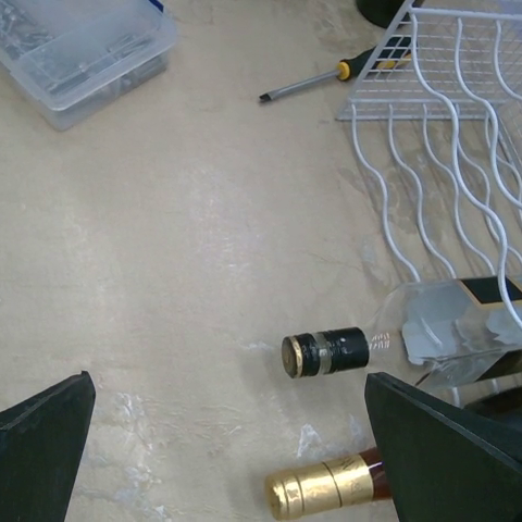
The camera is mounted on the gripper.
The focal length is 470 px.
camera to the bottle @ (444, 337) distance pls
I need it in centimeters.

32.3

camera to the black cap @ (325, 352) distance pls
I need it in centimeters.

31.1

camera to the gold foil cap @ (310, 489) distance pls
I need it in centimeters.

28.8

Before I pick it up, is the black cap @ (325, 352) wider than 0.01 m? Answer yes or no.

yes

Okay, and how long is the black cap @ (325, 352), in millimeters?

58

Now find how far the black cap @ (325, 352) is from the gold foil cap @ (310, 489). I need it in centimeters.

8.4

